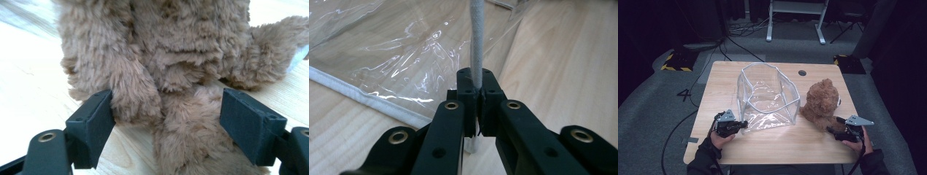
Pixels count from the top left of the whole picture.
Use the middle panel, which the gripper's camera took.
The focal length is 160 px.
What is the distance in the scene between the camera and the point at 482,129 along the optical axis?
0.297 feet

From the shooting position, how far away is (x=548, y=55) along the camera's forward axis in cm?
21.9

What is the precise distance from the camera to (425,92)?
15.9cm

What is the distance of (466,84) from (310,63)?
6.73 inches

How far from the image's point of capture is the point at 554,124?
162 mm

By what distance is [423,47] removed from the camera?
193mm

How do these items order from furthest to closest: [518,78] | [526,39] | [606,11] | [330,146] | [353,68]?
1. [606,11]
2. [526,39]
3. [518,78]
4. [353,68]
5. [330,146]

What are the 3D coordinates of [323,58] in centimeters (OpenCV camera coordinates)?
(-14.5, -3.0, 16.3)

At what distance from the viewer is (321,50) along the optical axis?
16.9 centimetres

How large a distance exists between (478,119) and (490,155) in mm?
61

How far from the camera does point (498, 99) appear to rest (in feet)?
0.28

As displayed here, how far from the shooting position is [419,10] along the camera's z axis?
0.23 metres

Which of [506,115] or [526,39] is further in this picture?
[526,39]

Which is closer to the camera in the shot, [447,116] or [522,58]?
[447,116]

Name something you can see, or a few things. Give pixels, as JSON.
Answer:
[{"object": "clear plastic bag", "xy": [400, 55]}]

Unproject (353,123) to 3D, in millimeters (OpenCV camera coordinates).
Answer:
(-94, 31, 134)

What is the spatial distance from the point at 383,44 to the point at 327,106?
0.09 meters

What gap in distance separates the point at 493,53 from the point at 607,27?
245mm
